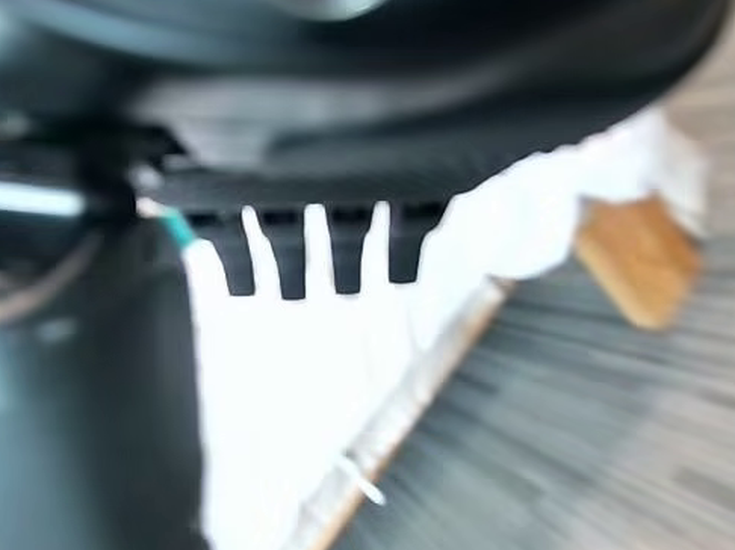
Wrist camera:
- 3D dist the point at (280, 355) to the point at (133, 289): 45.8cm
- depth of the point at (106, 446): 8.1cm
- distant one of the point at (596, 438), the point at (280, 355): The point at (596, 438)
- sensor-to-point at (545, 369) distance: 104.0cm
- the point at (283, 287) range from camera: 13.5cm
